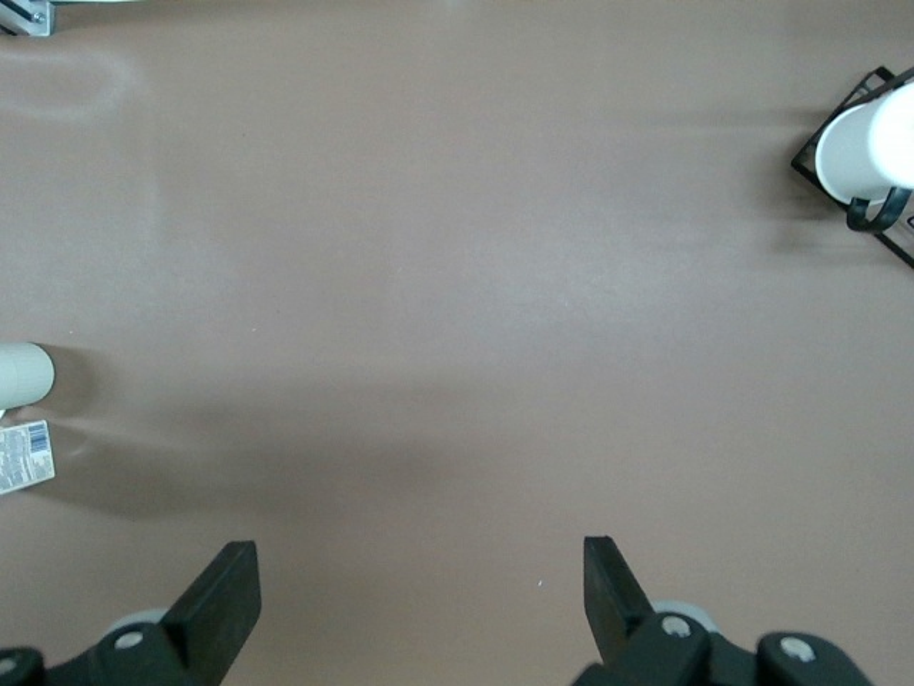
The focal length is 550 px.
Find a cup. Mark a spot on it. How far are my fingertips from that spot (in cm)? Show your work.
Where the fingertips would meet: pixel (424, 546), depth ≈ 16.4 cm
Cup: pixel (26, 368), depth ≈ 61.9 cm
Forward = object depth − fingertip depth = 61.9 − 16.4 = 45.5 cm
Right of the fingertips ≈ -48.0 cm
Down from the fingertips ≈ -3.4 cm
Straight-line distance = √(forward² + right² + down²) = √(45.5² + (-48.0)² + (-3.4)²) = 66.2 cm
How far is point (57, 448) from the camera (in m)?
0.67
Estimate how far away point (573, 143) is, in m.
0.61
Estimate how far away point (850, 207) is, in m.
0.53
